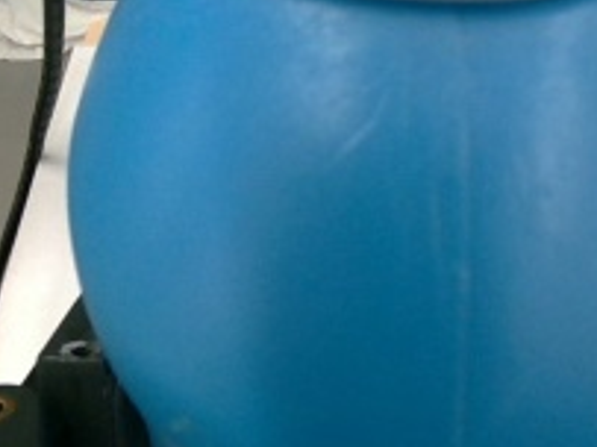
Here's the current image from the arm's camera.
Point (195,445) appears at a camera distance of 58 millimetres.
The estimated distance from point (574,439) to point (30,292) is 346 millimetres.
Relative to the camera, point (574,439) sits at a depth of 56 millimetres.
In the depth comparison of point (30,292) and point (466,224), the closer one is point (466,224).
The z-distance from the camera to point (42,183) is 419 millimetres.
